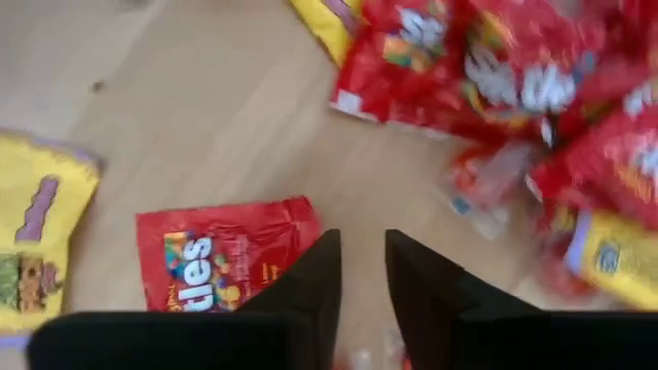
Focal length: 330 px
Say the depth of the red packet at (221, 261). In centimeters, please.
13.0 cm
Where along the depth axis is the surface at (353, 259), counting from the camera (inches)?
5.7 in
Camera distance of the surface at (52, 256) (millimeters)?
124 mm
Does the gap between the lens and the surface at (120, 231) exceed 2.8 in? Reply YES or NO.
YES
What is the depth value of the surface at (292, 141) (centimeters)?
13.9 cm
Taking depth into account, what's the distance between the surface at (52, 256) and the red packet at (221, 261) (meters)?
0.062 m
